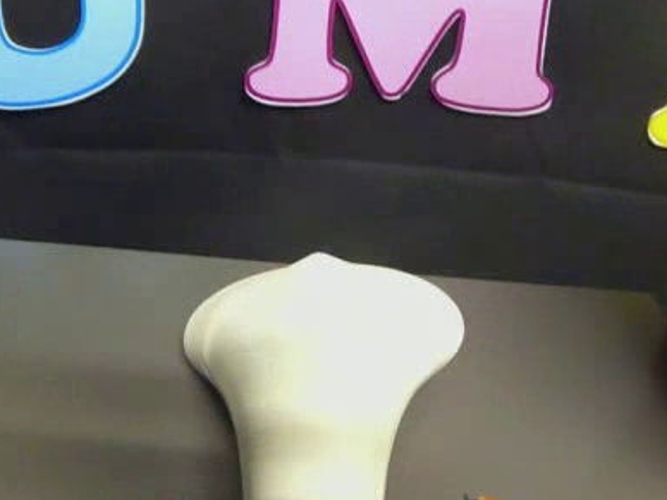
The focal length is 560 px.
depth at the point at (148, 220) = 27.9 in
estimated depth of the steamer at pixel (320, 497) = 6.0 in
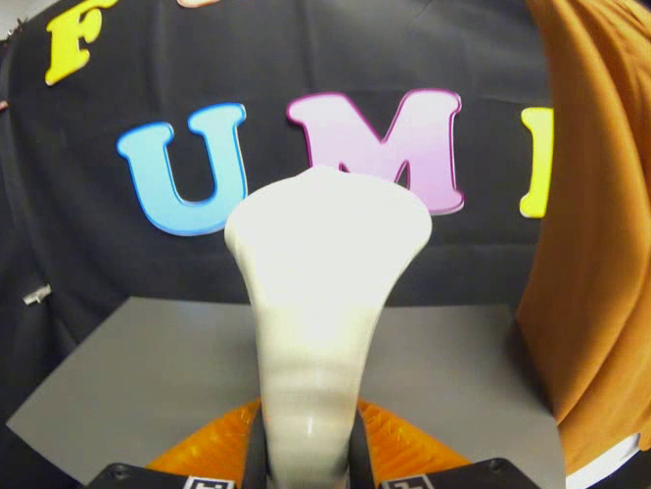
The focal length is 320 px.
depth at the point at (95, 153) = 24.4 in
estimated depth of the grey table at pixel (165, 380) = 10.7 in
